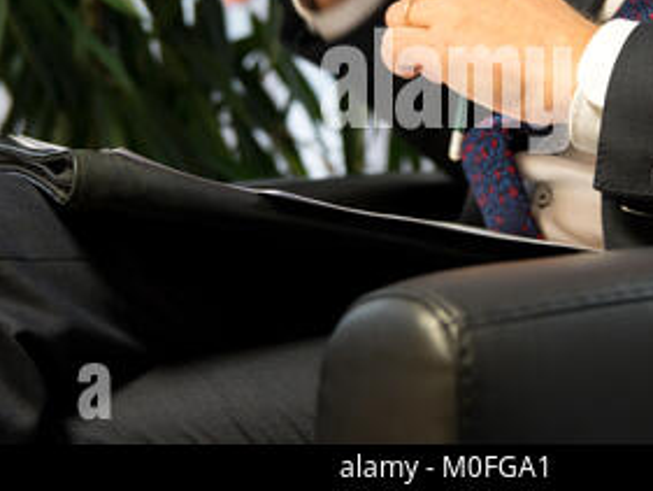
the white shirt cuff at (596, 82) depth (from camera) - 100 centimeters
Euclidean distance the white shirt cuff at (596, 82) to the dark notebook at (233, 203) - 19 centimeters
